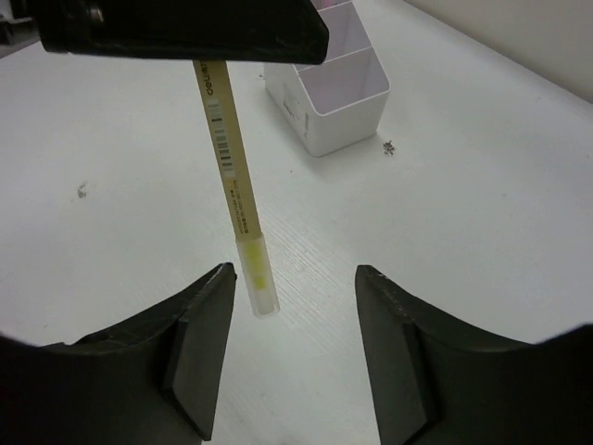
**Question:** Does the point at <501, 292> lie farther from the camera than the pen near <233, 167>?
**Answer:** yep

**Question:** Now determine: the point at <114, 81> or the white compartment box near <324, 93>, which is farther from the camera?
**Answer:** point at <114, 81>

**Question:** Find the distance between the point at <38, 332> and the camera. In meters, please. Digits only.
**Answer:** 0.327

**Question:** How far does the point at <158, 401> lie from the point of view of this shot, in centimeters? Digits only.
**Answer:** 7.2

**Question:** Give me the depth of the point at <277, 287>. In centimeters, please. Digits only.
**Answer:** 35.1

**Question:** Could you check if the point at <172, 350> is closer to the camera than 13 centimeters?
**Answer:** yep

